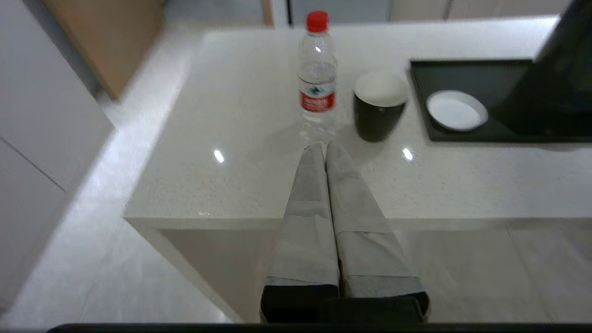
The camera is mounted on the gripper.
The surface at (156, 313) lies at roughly 112.8cm from the camera.
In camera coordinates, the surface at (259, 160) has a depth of 52.8cm.
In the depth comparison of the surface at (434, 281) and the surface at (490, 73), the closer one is the surface at (490, 73).
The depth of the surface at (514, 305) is 110.6cm.
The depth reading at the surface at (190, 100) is 64.0cm.
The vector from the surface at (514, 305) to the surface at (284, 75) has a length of 117.8cm.
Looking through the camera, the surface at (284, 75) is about 68.3cm away.
